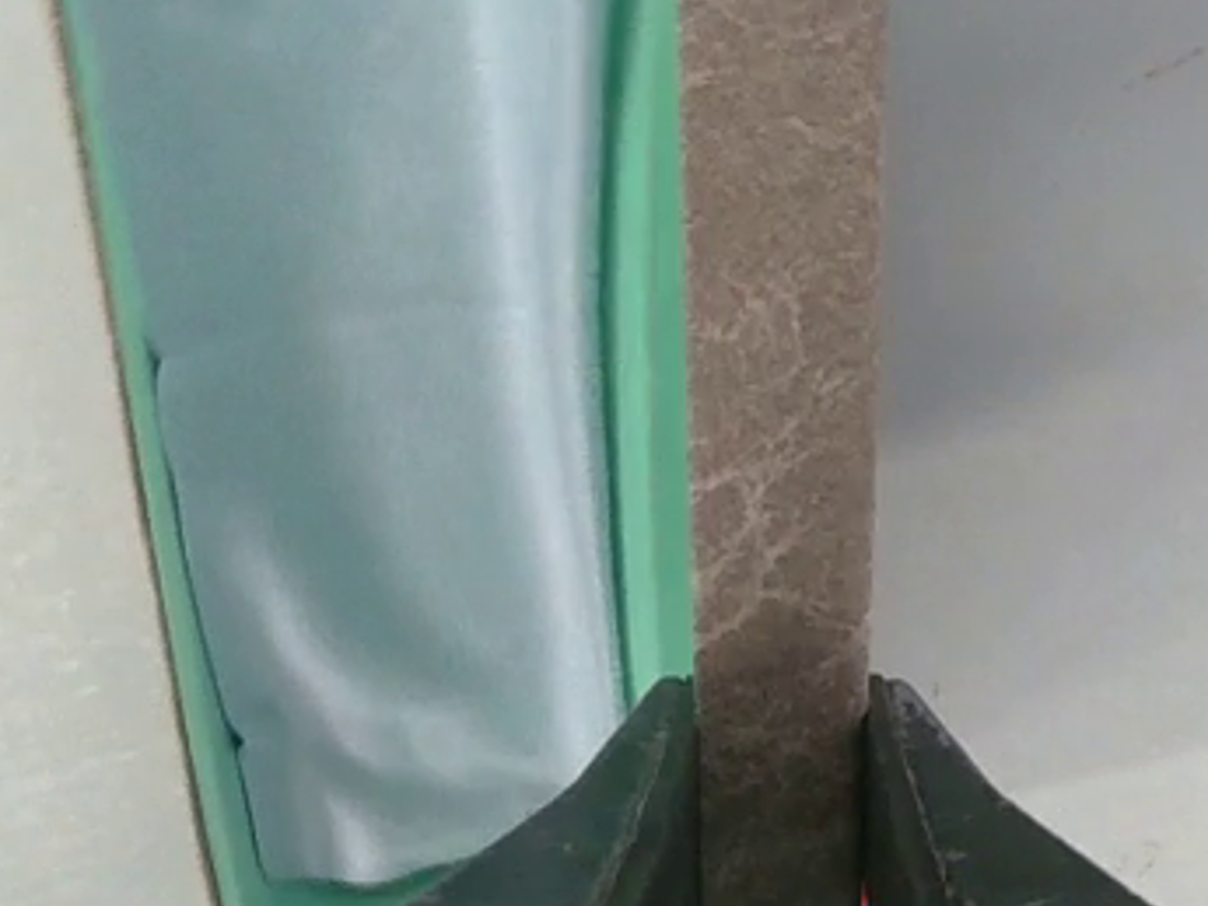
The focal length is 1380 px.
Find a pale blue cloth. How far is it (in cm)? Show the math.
Position in the image: (344, 61)
Endpoints: (159, 378), (600, 374)
Apparent span = √((600 − 159)² + (378 − 374)²) = 441 px
True span ≈ 6.2 cm
Distance = focal length × true span ÷ apparent span = 1380 × 6.2 ÷ 441 = 19.4 cm
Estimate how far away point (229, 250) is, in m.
0.186
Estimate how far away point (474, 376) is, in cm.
19.3
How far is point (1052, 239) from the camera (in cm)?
20.5
